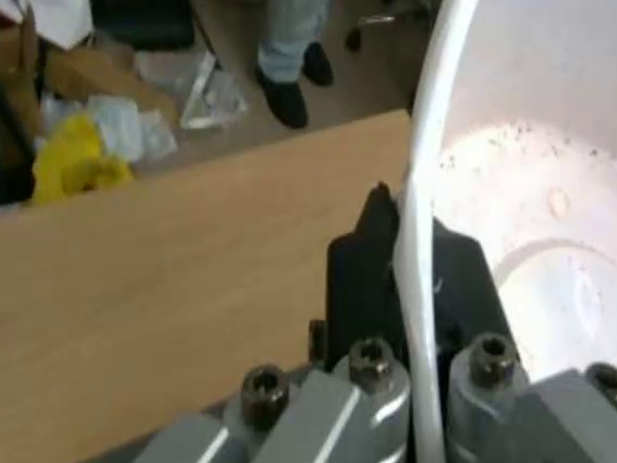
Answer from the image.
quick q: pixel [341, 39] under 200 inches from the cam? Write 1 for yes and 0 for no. 1
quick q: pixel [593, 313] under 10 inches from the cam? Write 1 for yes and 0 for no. 1
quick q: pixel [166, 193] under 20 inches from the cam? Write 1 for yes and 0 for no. 0
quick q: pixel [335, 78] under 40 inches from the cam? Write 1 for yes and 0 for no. 0
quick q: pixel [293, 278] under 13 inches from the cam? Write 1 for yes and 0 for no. 0
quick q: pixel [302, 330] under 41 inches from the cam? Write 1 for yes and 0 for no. 1
